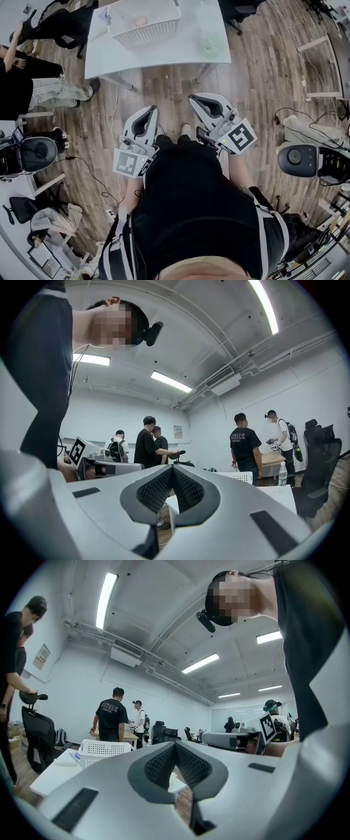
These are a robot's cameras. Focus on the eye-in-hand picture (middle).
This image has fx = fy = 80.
[INFO] depth order the white basket at (240, 477) vs the spot at (129, 353) - farther: spot at (129, 353)
[INFO] est. distance the spot at (213, 373) to the white basket at (240, 477) (meters): 3.05
[INFO] depth to the spot at (194, 357) (meters): 1.92
[INFO] the spot at (220, 426) depth value (meters): 2.79
